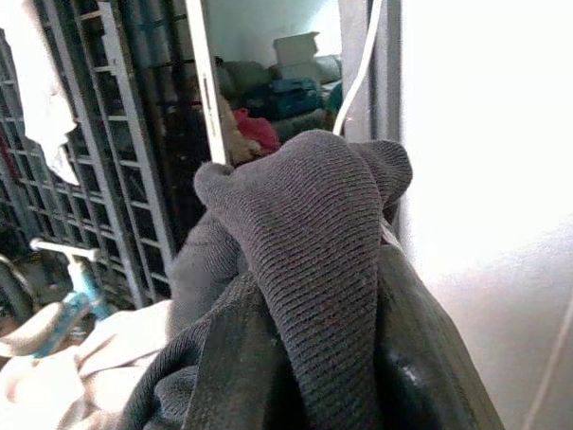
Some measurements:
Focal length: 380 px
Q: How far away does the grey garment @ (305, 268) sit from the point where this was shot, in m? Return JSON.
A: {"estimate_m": 0.061}
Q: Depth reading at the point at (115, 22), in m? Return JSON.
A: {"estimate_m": 0.888}
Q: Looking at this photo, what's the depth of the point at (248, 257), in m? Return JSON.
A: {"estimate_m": 0.067}
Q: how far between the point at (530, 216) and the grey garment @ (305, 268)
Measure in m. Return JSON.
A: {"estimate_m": 0.599}
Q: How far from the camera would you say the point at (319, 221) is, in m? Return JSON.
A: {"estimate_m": 0.065}
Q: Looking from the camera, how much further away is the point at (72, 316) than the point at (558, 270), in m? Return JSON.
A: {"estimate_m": 0.571}
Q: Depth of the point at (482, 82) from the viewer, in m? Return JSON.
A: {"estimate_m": 0.532}
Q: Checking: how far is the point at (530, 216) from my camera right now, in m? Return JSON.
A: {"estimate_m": 0.549}
